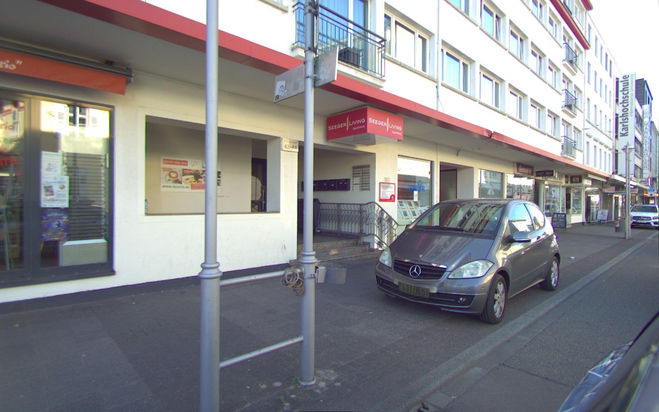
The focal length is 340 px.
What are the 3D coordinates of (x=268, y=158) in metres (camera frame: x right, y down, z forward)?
(-1.21, -0.90, 7.29)

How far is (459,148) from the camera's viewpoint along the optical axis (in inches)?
478

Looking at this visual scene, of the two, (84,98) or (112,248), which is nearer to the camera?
(84,98)

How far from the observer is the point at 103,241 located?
5.03m

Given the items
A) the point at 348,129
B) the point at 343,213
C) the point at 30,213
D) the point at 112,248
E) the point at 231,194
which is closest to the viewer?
the point at 30,213

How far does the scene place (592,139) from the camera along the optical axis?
26.8m

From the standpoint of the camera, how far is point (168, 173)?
24.4ft

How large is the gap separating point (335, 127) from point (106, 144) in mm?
4279

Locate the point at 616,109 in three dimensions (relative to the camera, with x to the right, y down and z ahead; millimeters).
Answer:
(29017, -8919, 33907)

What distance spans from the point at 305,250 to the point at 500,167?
10.7 metres

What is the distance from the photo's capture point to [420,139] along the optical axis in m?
10.4

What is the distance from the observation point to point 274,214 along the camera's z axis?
6.90 m

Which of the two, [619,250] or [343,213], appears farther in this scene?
[619,250]

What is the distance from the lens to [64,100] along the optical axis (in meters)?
4.63

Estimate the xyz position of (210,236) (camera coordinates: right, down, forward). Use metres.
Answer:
(-2.02, 0.57, 6.01)

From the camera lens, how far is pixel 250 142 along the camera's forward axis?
8771 mm

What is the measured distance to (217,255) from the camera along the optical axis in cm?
607

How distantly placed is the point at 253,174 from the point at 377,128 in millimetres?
3640

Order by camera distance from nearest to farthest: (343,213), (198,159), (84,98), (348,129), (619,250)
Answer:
1. (84,98)
2. (348,129)
3. (198,159)
4. (343,213)
5. (619,250)

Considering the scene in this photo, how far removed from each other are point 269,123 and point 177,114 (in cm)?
178

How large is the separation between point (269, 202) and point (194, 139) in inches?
92.7

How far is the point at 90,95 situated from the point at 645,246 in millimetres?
17401

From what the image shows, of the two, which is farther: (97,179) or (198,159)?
(198,159)
